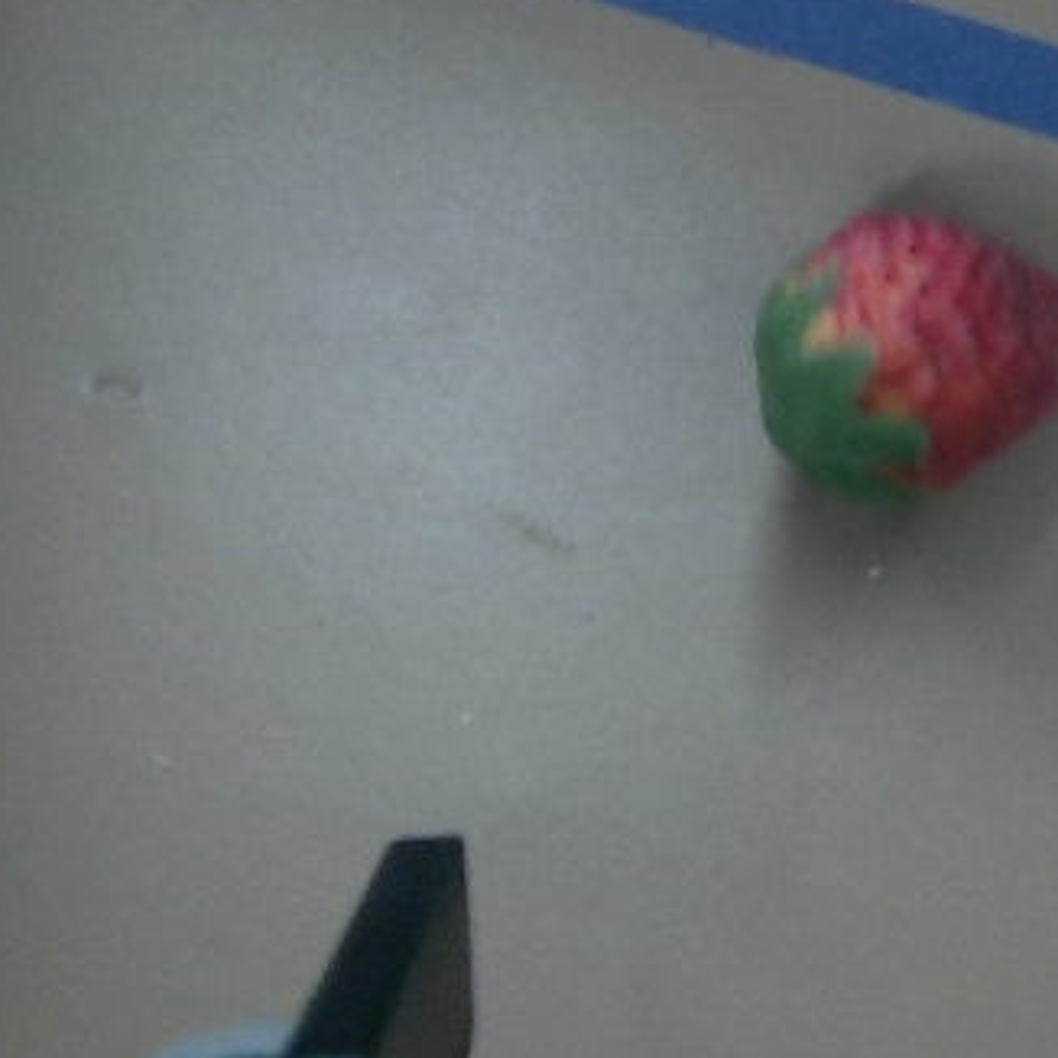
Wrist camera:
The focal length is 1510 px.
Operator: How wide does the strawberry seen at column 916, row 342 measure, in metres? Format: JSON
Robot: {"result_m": 0.033}
